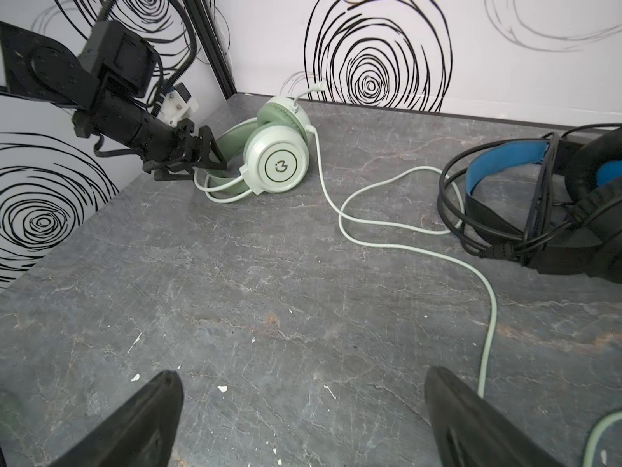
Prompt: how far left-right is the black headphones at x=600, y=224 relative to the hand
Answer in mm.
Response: 253 mm to the right

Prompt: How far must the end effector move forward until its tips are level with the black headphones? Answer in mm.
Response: 134 mm

